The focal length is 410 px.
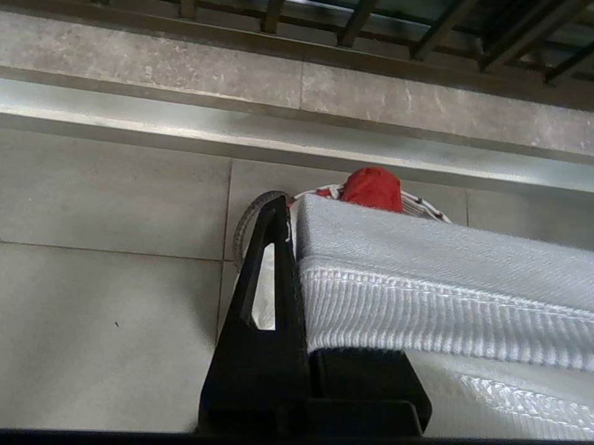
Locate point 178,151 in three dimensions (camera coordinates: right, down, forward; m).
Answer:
(-0.276, -0.165, 0.918)

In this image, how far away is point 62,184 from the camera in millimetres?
820

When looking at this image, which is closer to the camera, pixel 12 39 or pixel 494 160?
pixel 12 39

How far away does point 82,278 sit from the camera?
0.791m

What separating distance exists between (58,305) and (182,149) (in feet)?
1.388

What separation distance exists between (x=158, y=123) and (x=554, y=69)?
2.476 ft

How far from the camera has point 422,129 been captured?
77.8cm

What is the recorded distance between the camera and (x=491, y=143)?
2.694 feet

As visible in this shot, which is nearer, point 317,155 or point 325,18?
point 325,18

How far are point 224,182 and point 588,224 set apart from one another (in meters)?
1.015

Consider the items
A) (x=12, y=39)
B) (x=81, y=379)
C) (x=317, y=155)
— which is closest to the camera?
(x=12, y=39)

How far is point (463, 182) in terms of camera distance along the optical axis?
1.077 m

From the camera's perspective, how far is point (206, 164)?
931 mm

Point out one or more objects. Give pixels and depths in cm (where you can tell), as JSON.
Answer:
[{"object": "laundry basket", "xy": [425, 209]}, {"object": "red cloth", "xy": [372, 187], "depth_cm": 58.4}]

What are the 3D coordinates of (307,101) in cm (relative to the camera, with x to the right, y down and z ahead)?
(1.7, -21.4, 72.2)

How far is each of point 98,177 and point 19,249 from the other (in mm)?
217

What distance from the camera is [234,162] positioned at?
37.49 inches

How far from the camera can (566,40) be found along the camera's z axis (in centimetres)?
75.7
